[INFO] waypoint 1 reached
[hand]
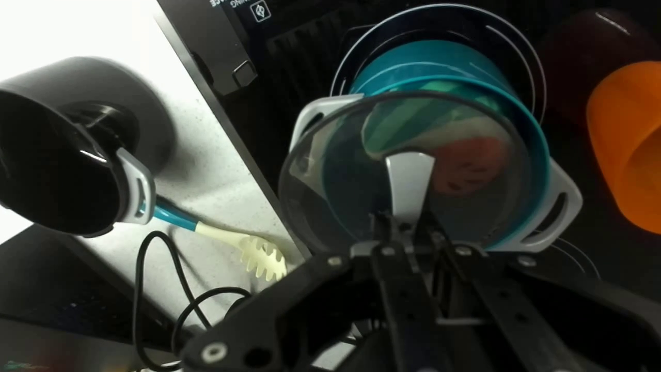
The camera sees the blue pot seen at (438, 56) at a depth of 19.3 centimeters.
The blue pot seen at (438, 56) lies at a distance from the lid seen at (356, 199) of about 8.8 centimeters.
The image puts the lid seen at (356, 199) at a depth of 16.7 centimeters.
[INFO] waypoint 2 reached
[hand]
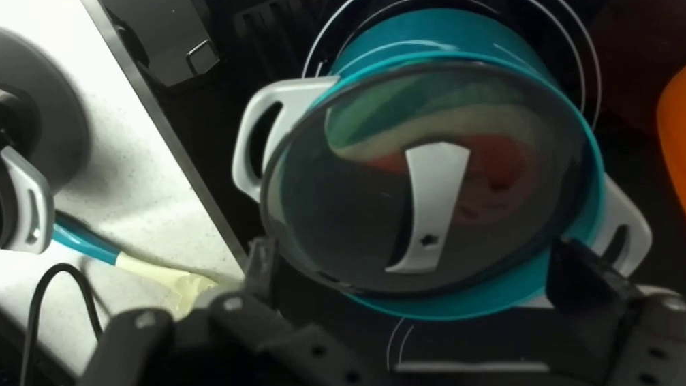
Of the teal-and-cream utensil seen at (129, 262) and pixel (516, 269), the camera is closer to pixel (516, 269).
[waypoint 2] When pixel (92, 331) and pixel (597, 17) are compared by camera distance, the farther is pixel (92, 331).
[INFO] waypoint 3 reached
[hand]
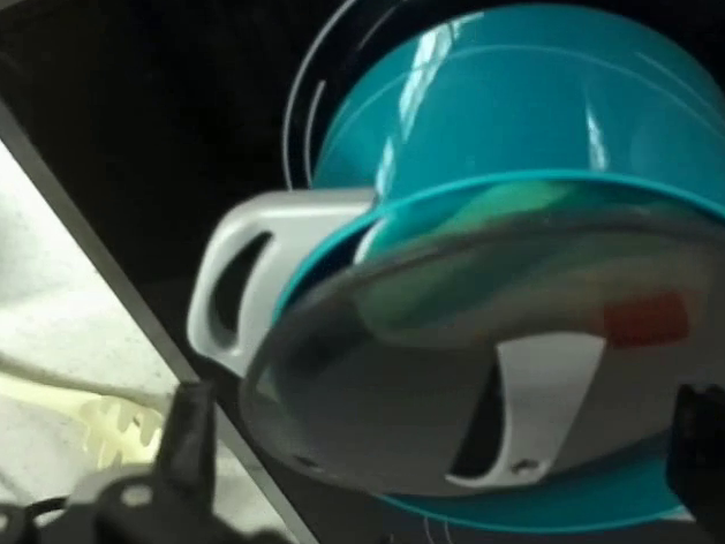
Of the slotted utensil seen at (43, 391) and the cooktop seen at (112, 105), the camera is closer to the cooktop.
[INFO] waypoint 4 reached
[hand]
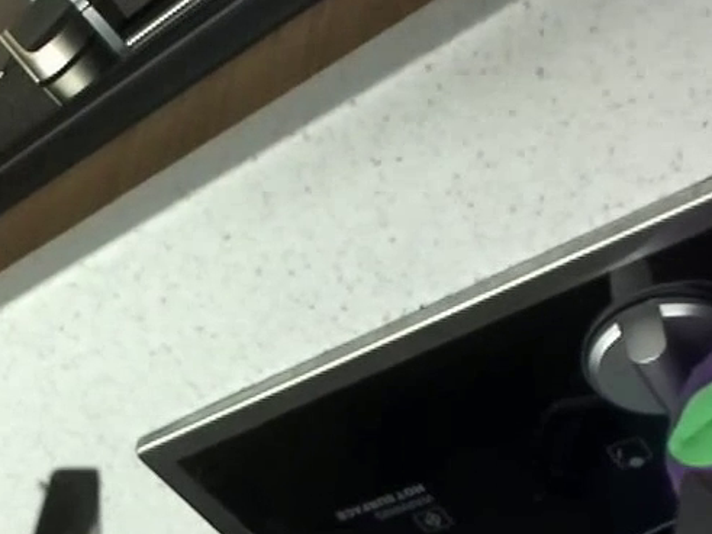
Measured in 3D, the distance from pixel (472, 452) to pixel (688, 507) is 19.6 centimeters.
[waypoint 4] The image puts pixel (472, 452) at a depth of 35.5 centimeters.
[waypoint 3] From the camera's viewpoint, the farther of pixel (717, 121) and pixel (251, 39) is pixel (251, 39).
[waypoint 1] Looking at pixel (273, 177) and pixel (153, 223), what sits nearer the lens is pixel (273, 177).
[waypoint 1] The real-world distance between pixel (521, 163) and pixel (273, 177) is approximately 20.5 centimeters.
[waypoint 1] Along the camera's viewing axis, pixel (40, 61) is 28.7 centimeters out.
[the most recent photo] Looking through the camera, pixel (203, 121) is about 39.7 centimeters away.
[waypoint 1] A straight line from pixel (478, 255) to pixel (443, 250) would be 1.1 centimeters long.
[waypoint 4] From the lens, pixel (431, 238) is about 30.7 centimeters away.
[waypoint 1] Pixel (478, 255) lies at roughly 12.4 centimeters from the camera.
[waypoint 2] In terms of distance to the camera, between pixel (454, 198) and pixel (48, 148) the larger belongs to pixel (48, 148).
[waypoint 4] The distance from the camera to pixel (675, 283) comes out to 30.8 centimeters.
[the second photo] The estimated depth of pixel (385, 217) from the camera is 18.0 centimeters.
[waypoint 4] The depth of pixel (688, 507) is 16.0 centimeters.
